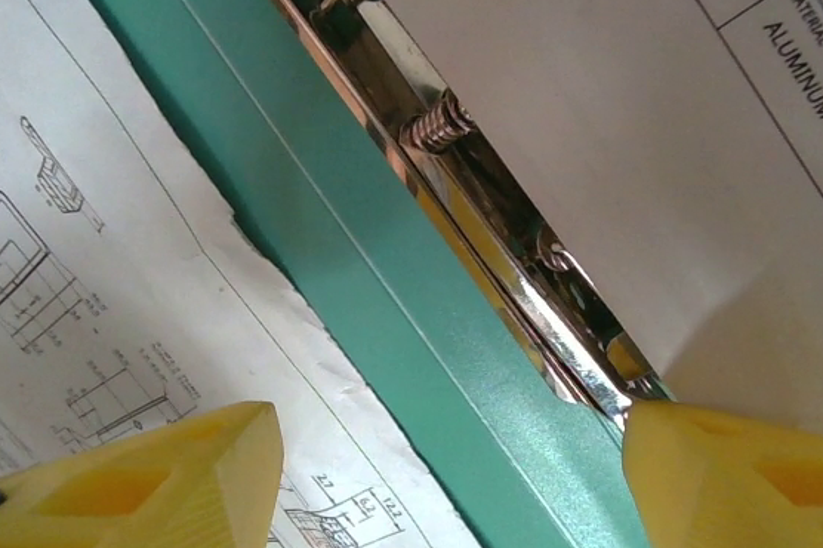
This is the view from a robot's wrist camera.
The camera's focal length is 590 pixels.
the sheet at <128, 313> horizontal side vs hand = left
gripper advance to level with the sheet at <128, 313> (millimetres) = 51
